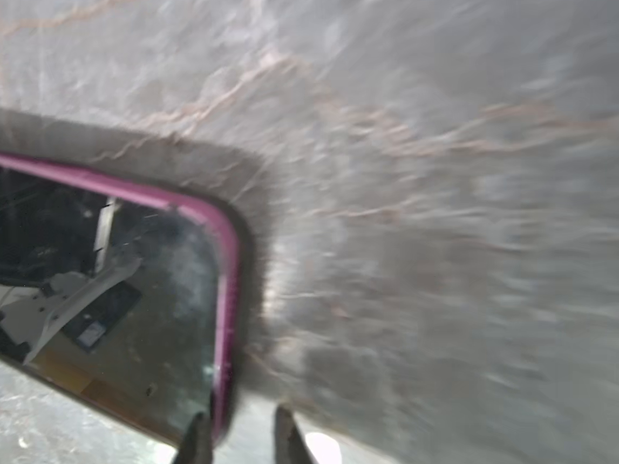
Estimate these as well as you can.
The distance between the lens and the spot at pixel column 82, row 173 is 9.6 centimetres.
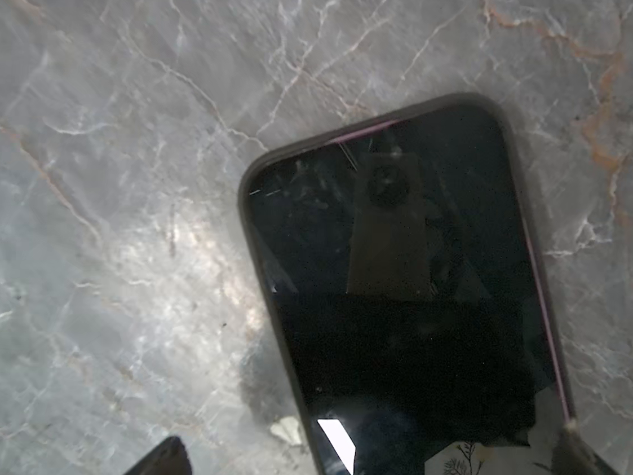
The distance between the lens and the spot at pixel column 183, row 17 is 11.5 centimetres.
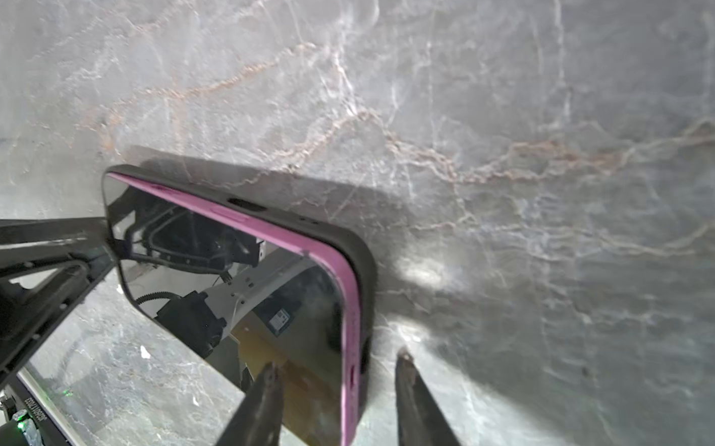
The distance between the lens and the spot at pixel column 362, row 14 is 9.0 centimetres.
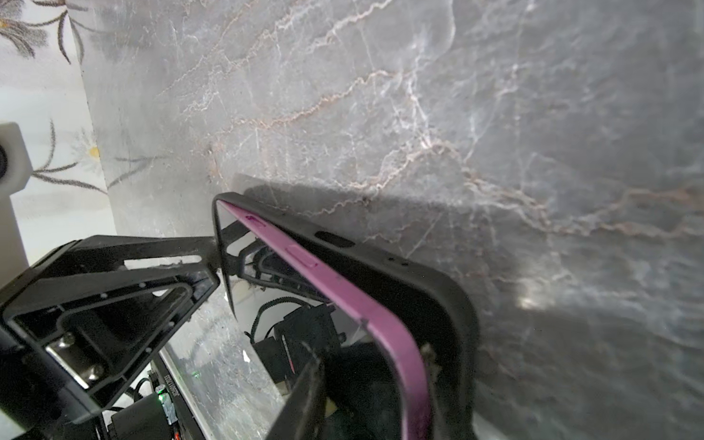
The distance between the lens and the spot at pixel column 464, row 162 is 7.8 centimetres.
